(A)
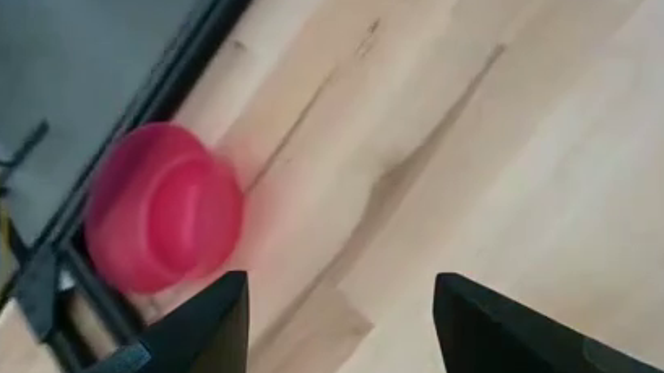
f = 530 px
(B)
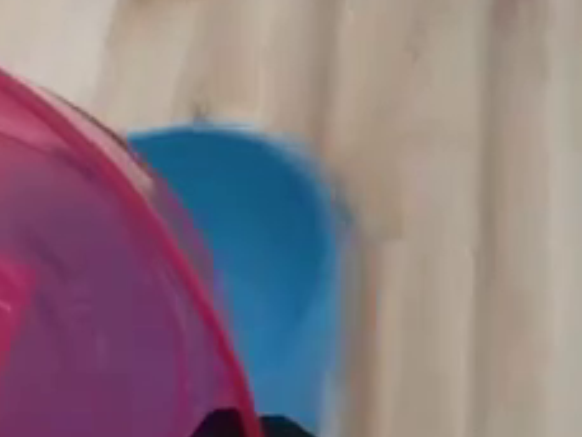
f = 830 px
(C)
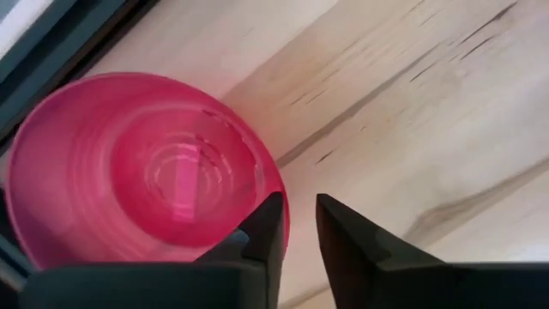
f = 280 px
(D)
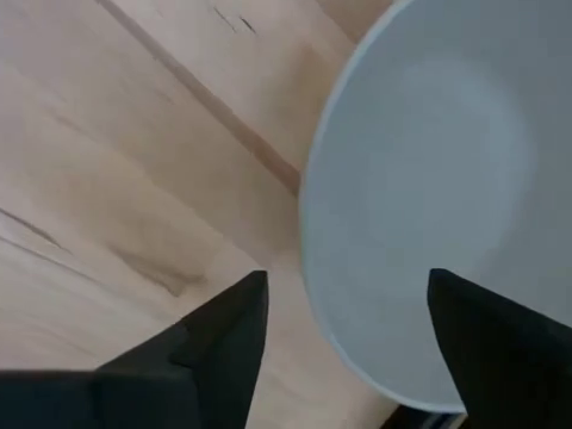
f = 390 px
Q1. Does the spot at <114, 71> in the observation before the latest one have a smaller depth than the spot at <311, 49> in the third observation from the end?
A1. Yes.

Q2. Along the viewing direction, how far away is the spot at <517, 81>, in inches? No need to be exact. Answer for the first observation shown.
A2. About 12 inches.

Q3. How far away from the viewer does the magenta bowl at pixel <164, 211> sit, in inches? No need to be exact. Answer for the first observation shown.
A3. About 16 inches.

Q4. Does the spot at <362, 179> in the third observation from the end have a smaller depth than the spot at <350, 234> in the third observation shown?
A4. No.

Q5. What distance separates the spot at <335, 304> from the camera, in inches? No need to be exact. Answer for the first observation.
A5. About 13 inches.

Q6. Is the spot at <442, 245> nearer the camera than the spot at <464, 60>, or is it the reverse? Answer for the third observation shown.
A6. The spot at <464, 60>.

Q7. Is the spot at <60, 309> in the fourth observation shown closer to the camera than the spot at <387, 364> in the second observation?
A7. Yes.

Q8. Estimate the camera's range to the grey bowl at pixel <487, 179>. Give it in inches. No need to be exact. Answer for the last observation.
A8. About 8 inches.

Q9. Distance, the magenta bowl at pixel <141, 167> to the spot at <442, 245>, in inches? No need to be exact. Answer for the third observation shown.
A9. About 7 inches.

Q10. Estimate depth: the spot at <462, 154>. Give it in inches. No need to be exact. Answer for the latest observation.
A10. About 8 inches.

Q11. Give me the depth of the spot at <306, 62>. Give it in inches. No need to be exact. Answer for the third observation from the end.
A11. About 20 inches.

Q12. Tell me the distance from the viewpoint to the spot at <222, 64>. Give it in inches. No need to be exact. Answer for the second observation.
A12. About 19 inches.

